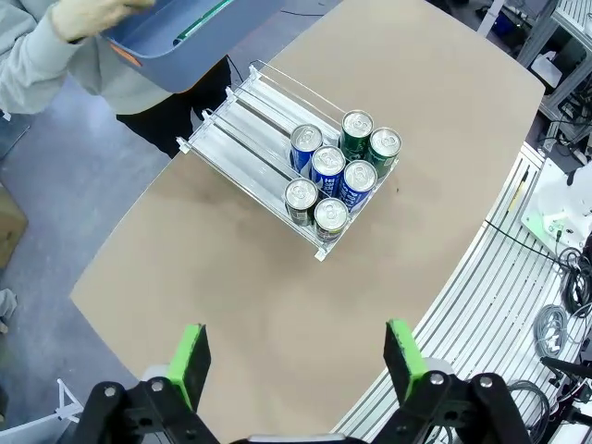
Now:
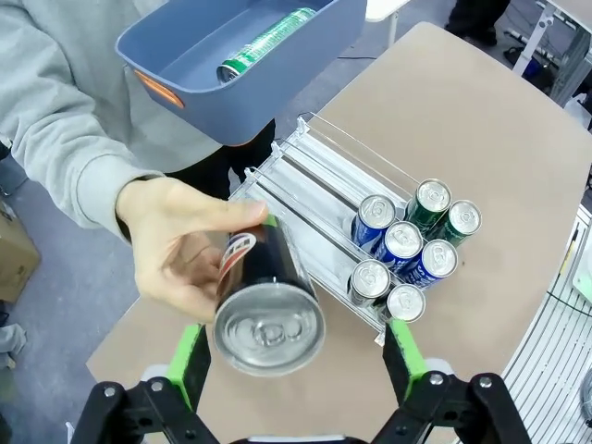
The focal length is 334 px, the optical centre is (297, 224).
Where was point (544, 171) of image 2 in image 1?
[485, 112]
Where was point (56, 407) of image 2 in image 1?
[48, 366]
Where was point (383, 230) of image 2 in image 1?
[311, 153]
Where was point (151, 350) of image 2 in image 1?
[124, 274]
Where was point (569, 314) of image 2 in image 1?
[518, 250]
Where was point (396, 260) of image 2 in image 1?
[323, 178]
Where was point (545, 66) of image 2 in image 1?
[518, 25]
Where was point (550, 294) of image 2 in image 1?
[498, 229]
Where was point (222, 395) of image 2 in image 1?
[184, 309]
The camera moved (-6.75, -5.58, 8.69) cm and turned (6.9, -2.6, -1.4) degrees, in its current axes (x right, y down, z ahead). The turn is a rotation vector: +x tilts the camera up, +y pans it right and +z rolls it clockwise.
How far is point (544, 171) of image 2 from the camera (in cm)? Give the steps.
Same point in image 1: (485, 112)
Lens distortion: too large to triangulate
Estimated depth ≈ 59.2 cm
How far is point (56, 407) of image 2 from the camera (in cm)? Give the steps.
Same point in image 1: (48, 366)
Lens distortion: too large to triangulate
Estimated depth ≈ 125.5 cm
